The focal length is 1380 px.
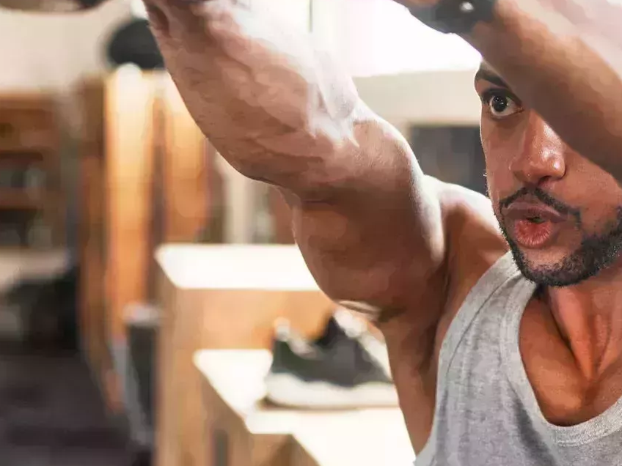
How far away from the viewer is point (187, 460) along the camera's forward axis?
2.70 metres

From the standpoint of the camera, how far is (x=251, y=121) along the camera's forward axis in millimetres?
1038

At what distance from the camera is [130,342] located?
15.2 feet

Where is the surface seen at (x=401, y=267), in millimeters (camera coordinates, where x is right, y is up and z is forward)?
(77, -29, 1167)

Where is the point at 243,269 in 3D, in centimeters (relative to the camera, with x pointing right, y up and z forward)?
(-14, -8, 295)

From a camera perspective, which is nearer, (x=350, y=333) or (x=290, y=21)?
(x=290, y=21)

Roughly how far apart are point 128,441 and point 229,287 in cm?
266

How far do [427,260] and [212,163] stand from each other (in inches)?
180

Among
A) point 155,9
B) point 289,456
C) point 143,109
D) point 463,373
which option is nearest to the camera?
point 155,9

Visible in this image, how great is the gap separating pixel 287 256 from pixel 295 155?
2.10 m

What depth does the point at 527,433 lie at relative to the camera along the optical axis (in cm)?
108

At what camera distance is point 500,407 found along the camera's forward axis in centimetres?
109

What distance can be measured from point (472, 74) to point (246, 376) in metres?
0.82

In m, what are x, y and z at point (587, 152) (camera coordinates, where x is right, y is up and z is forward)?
(0.16, 0.04, 0.78)

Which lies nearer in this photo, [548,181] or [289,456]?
[548,181]

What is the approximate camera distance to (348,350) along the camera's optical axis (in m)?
2.28

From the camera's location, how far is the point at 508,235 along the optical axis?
3.49ft

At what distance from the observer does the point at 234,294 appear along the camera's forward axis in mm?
2672

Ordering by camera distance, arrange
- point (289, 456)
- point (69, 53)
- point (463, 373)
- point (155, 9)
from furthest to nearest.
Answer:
point (69, 53) → point (289, 456) → point (463, 373) → point (155, 9)

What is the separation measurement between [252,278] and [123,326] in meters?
2.87

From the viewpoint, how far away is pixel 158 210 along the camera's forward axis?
584 centimetres

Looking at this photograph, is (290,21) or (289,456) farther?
(289,456)

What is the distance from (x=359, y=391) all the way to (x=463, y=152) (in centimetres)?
94
